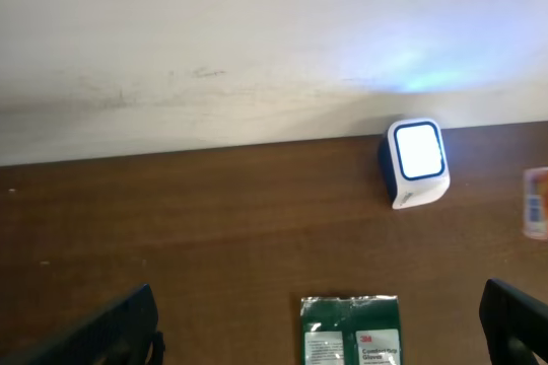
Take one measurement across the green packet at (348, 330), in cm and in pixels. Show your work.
True size ≈ 13.5 cm
Edges: (302, 330), (399, 330)
Size in pixels = 399 − 302 = 97 px
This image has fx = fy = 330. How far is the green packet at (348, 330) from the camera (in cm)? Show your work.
Distance = focal length × true size / size in pixels = 330 × 13.5 / 97 = 45.9 cm
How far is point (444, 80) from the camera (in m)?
0.48
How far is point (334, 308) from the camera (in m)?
0.46
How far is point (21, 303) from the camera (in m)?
0.42
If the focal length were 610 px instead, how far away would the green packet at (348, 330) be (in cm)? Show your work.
Distance = focal length × true size / size in pixels = 610 × 13.5 / 97 = 84.9 cm
